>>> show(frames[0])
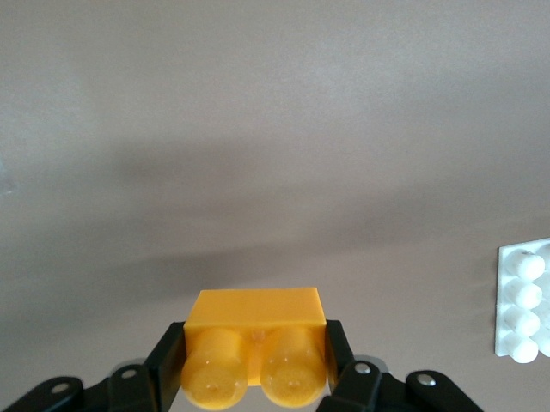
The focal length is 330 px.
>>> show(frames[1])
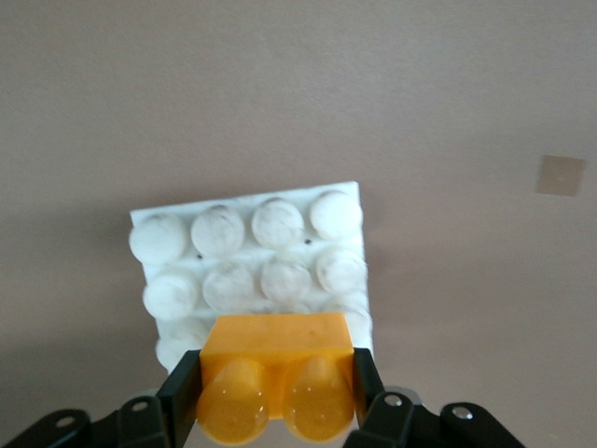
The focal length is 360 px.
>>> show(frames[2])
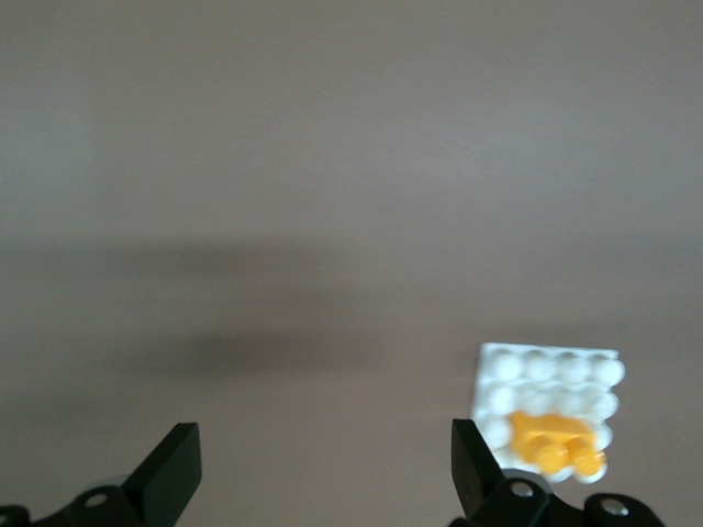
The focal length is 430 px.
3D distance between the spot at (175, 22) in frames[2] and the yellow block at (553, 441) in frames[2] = 45.5 cm
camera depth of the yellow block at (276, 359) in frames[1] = 14.1 cm
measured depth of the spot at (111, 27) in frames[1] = 18.3 cm
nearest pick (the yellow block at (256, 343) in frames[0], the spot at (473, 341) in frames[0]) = The yellow block at (256, 343) in frames[0]
